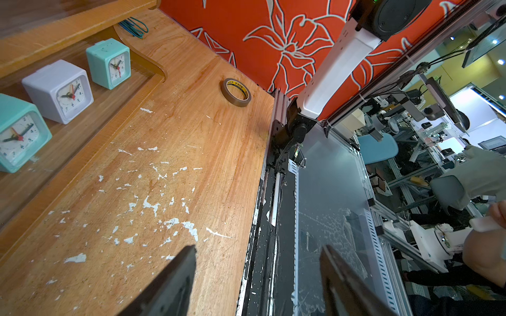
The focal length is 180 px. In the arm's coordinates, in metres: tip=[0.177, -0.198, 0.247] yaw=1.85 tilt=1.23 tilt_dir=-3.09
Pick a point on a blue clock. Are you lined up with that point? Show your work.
Blue clock: pixel (108, 55)
Going straight down, the gripper lands at: (167, 288)
Gap right in the image ≈ -0.192 m
Gap up in the image ≈ 0.279 m
Image right, in the arm's axes = (cos(yaw), sin(yaw)) = (cos(1.85), sin(1.85)) = (-0.276, 0.961)
Image up, in the arm's axes = (-sin(yaw), cos(yaw)) = (-0.961, -0.276)
Move = gap right × image right + gap up × image up = -0.192 × (-0.276, 0.961) + 0.279 × (-0.961, -0.276) = (-0.215, -0.262) m
Target = tip + move = (0.177, -0.198) + (-0.215, -0.262) = (-0.038, -0.460) m
Distance to move = √((-0.215)² + (-0.262)²) = 0.339 m
Lined up (within 0.02 m)? 0.339 ≥ 0.02, so no
